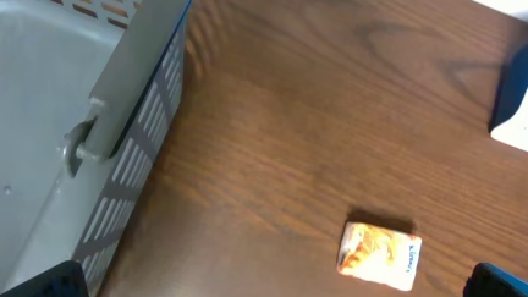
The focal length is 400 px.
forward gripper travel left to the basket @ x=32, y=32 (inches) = 14
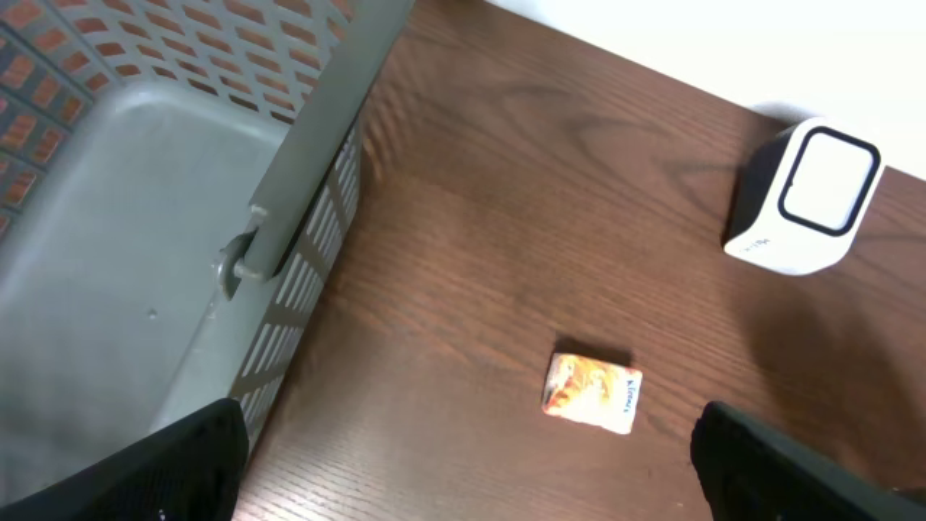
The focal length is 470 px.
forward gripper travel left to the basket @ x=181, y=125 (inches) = 14
